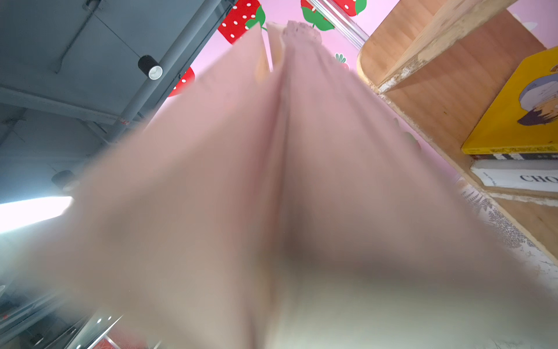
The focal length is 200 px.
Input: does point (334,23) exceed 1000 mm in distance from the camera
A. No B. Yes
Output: A. No
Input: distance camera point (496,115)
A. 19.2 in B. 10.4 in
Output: B. 10.4 in
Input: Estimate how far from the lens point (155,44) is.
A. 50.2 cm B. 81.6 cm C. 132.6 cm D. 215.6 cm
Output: D. 215.6 cm
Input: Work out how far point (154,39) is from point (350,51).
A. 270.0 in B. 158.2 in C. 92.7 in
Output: C. 92.7 in
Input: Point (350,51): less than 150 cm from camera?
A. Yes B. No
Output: A. Yes
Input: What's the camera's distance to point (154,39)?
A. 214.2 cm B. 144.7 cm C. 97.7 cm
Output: A. 214.2 cm
